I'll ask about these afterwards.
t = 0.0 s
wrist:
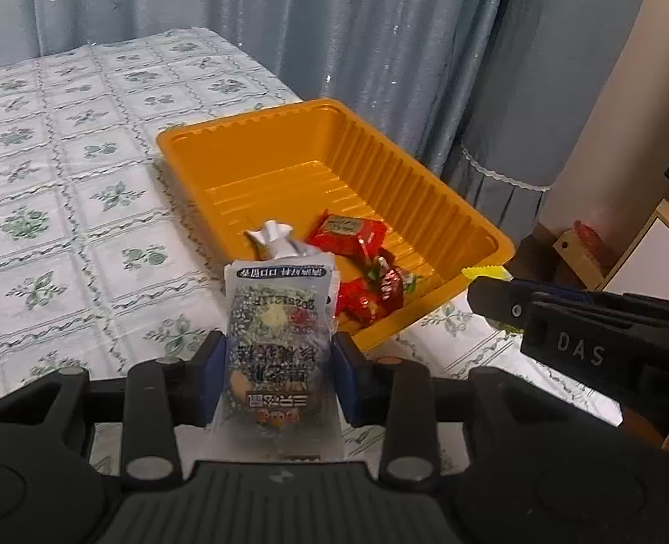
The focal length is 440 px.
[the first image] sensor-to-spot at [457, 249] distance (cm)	40
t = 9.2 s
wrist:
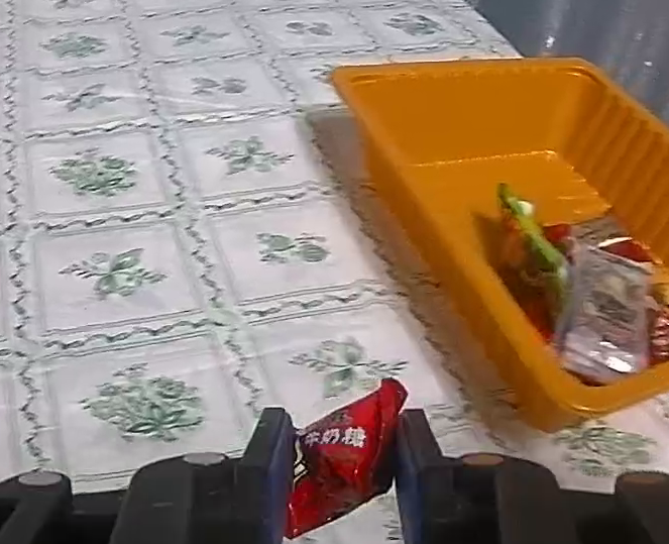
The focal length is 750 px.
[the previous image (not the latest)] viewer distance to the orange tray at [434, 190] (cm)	40
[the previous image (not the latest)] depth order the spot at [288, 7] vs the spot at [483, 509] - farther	spot at [288, 7]
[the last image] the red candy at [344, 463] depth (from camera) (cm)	15
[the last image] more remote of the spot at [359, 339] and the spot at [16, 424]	spot at [359, 339]
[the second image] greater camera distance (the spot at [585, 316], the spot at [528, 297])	spot at [528, 297]
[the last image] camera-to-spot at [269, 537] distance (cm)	10
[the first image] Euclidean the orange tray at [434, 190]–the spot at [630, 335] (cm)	31
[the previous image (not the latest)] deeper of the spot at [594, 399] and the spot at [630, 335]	spot at [594, 399]
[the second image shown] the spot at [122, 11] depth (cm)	61
